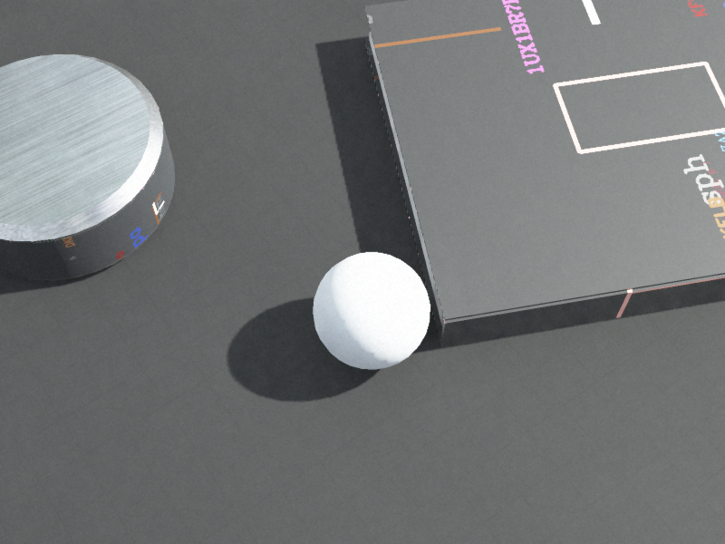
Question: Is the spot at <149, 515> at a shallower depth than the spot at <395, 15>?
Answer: Yep

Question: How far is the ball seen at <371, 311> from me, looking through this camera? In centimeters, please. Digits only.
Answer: 31.6

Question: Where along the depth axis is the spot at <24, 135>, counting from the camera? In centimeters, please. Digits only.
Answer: 35.5

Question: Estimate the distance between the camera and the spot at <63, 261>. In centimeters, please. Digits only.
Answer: 35.0

